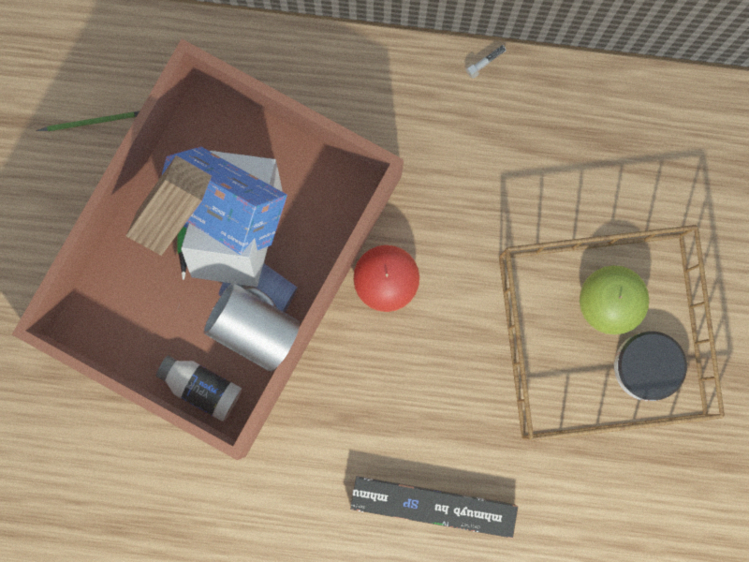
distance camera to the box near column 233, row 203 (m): 1.66
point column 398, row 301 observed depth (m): 1.75
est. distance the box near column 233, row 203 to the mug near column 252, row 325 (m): 0.14
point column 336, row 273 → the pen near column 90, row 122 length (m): 0.39
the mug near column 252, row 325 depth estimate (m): 1.66
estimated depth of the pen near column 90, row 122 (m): 1.83
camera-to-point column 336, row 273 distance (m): 1.70
